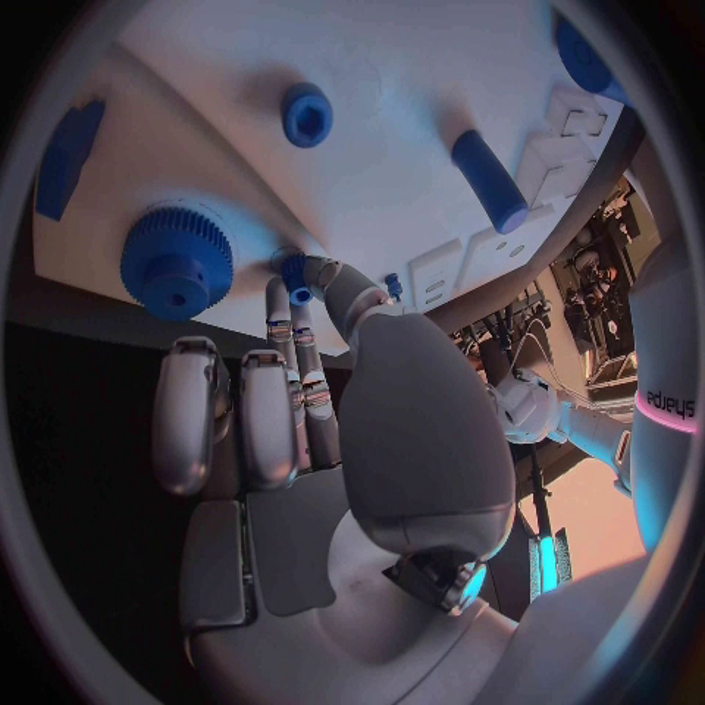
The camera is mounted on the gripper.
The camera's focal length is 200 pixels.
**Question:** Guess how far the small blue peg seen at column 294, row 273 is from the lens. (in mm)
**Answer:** 118 millimeters

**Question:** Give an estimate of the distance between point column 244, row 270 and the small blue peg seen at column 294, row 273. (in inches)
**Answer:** 1.3 inches

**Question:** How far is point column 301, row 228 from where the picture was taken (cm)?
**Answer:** 10.2 centimeters

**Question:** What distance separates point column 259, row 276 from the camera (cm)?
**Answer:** 12.3 centimeters

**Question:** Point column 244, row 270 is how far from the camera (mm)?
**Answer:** 112 millimeters

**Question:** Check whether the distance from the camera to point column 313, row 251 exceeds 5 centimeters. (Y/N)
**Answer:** Y

